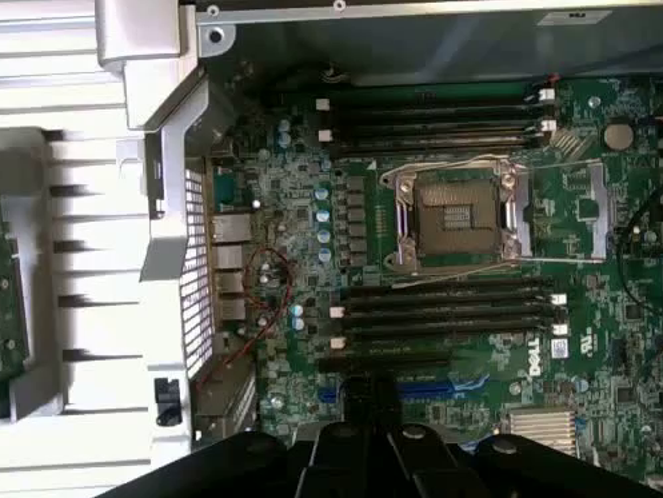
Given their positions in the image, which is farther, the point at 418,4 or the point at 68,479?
the point at 68,479

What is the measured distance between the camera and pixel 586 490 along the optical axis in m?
0.088

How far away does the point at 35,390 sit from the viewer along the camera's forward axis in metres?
0.357

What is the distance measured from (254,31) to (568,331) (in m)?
0.286

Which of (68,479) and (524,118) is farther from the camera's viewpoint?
(68,479)

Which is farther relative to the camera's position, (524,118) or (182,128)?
(524,118)

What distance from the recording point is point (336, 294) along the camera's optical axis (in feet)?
1.125

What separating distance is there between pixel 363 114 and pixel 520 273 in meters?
0.153

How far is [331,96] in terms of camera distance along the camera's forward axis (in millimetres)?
351

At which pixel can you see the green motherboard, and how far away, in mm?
[290,246], 359 mm

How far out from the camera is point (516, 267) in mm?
360

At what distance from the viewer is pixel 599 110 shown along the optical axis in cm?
35.6

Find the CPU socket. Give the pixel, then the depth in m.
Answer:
(455,215), 0.357 m

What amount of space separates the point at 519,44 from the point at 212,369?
252mm

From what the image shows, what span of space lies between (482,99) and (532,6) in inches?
5.39

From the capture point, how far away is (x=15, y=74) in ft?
1.206

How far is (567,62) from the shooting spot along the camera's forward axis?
1.056 ft

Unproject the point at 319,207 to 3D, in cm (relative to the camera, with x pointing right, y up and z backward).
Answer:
(-0.8, 2.8, -35.7)

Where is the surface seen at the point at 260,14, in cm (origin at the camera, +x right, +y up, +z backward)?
(-2.8, 9.3, -20.5)
